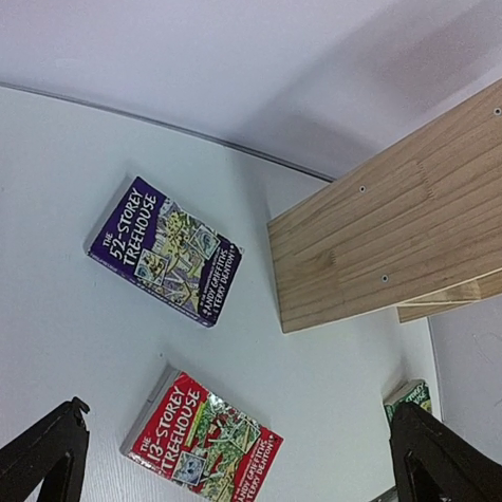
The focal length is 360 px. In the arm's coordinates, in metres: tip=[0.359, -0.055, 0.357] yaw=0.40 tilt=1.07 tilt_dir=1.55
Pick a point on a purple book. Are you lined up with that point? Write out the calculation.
Purple book: at (159, 247)
Spot straight below the gripper: (60, 404)
Offset right in the image ≈ 0.096 m
Offset up in the image ≈ 0.216 m
Image right, in the arm's axes = (cos(yaw), sin(yaw)) = (cos(0.40), sin(0.40)) = (0.921, 0.389)
Image up, in the arm's axes = (-sin(yaw), cos(yaw)) = (-0.389, 0.921)
Move = offset right * image right + offset up * image up = 0.096 * (0.921, 0.389) + 0.216 * (-0.389, 0.921) = (0.004, 0.236) m
New position = tip + move = (0.359, -0.055) + (0.004, 0.236) = (0.363, 0.181) m
Distance to move = sqrt(0.004^2 + 0.236^2) = 0.236 m
Lined up (within 0.02 m)? 0.236 >= 0.02, so no
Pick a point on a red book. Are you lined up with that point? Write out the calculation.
Red book: at (191, 438)
Spot straight below the gripper: (60, 404)
Offset right in the image ≈ 0.163 m
Offset up in the image ≈ -0.028 m
Image right, in the arm's axes = (cos(yaw), sin(yaw)) = (cos(0.40), sin(0.40)) = (0.921, 0.389)
Image up, in the arm's axes = (-sin(yaw), cos(yaw)) = (-0.389, 0.921)
Move = offset right * image right + offset up * image up = 0.163 * (0.921, 0.389) + (-0.028) * (-0.389, 0.921) = (0.161, 0.038) m
New position = tip + move = (0.359, -0.055) + (0.161, 0.038) = (0.520, -0.017) m
Distance to move = sqrt(0.161^2 + 0.038^2) = 0.165 m
Lined up (within 0.02 m)? 0.165 >= 0.02, so no
